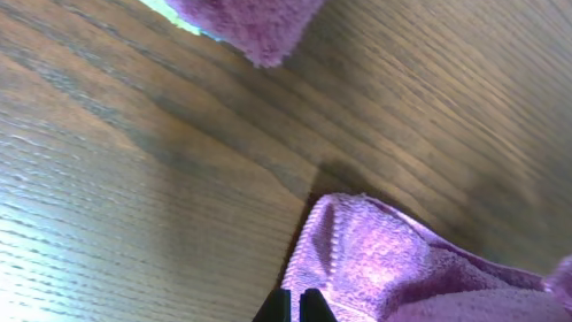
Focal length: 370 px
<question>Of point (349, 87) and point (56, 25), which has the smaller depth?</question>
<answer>point (56, 25)</answer>
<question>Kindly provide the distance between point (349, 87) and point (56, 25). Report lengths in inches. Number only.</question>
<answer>5.3</answer>
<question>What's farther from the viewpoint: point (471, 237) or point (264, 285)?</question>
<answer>point (471, 237)</answer>
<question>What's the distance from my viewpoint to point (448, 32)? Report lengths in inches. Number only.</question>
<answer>8.8</answer>
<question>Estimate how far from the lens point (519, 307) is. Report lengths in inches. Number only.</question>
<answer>6.5</answer>
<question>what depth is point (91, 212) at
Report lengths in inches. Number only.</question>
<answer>6.0</answer>
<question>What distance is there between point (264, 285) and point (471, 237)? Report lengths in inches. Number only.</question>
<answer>5.6</answer>
